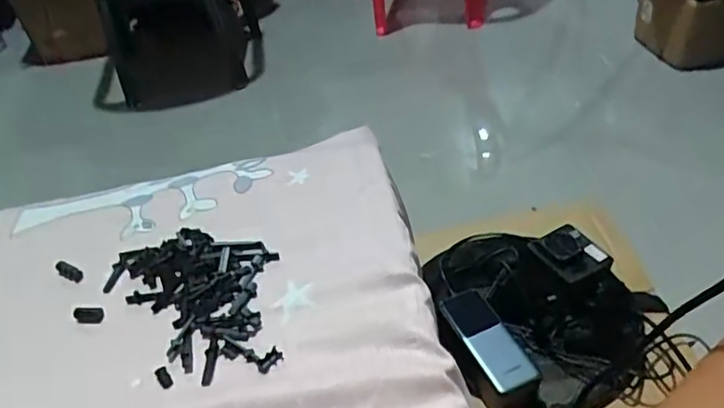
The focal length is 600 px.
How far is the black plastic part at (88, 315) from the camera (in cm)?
45.9
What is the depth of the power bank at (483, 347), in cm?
65.7
